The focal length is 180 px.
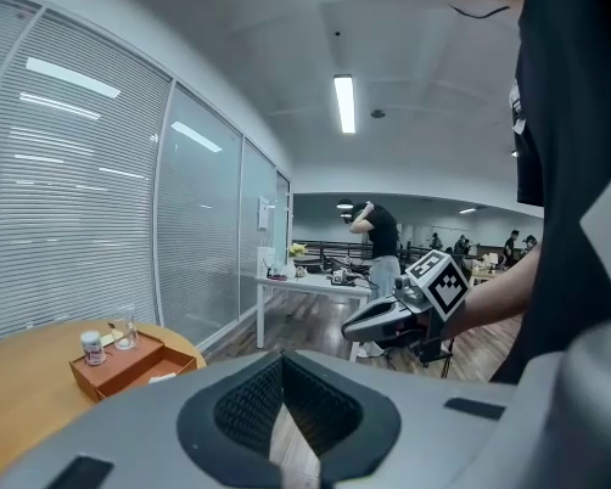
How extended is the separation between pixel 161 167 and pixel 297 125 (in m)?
3.059

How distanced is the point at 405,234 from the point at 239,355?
14.888 ft

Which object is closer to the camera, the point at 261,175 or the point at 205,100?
the point at 205,100

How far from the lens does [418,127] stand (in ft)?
10.220

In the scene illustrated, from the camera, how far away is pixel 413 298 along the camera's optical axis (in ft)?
0.823

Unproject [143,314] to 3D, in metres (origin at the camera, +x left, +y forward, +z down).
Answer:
(1.099, 0.905, 0.475)

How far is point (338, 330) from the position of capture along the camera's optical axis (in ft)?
7.152

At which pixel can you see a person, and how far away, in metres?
(381, 242), 1.716 metres

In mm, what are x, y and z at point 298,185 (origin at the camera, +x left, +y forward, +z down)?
(130, 4001, -1315)

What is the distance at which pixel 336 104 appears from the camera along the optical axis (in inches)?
104.29

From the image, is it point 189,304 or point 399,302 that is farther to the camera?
point 189,304

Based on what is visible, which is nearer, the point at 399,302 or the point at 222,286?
the point at 399,302

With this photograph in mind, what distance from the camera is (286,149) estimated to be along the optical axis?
3.526 metres

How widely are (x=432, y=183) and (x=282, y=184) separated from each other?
2995 millimetres

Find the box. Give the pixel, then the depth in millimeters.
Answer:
[130, 367], 272 millimeters

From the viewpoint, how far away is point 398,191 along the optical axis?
350.9 centimetres

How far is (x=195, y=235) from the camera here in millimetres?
1416

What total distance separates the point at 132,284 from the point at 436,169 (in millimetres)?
4755

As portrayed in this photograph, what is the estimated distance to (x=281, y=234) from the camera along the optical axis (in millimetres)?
3662
